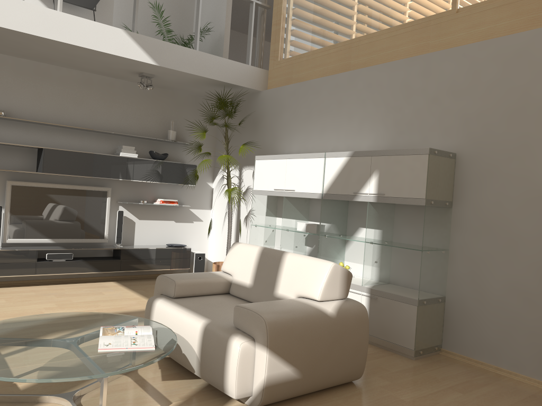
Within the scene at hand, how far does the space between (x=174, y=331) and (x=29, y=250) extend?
3.09 m

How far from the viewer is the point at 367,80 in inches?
194

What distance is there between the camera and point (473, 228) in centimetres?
394

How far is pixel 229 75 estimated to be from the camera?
607 centimetres

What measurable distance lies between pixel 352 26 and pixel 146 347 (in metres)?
4.18

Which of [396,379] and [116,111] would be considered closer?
[396,379]

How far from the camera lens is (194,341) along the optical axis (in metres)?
3.03

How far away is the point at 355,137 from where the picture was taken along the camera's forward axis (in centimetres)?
501

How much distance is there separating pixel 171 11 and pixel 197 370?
6608 mm

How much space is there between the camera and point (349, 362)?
312 centimetres

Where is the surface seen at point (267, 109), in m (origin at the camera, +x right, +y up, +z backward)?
(-0.05, 1.25, -6.27)

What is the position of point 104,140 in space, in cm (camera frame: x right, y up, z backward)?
(-220, 82, -621)

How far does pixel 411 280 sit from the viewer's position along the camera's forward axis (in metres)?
4.38

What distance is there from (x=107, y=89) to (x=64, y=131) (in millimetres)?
798

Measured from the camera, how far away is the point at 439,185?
12.9ft

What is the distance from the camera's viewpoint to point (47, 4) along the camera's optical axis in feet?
18.7

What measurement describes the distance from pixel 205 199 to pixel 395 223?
11.3 ft

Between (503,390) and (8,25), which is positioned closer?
(503,390)

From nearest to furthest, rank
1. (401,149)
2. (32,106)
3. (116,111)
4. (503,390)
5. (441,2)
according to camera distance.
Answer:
(503,390) < (401,149) < (441,2) < (32,106) < (116,111)

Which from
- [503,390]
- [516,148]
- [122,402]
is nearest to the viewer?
[122,402]

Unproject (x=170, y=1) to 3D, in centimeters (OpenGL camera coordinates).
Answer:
(-169, 338, -785)

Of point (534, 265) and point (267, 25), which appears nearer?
point (534, 265)

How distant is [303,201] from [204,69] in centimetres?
208
